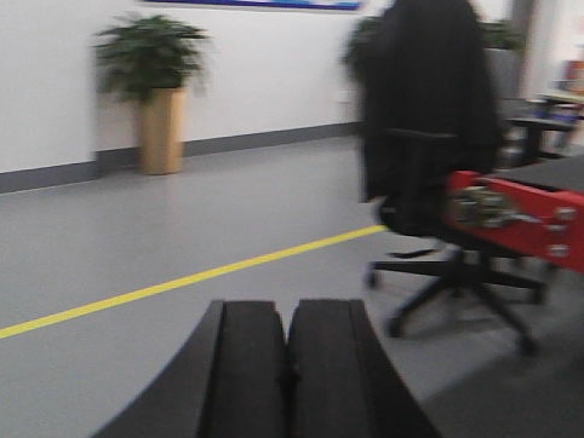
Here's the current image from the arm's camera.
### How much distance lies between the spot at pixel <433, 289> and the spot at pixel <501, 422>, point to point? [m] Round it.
0.5 meters.

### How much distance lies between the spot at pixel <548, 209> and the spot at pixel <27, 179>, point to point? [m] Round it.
2.9 meters.

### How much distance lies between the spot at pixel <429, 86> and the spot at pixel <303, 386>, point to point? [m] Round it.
1.7 meters.

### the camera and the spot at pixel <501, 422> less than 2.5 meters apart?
Yes.

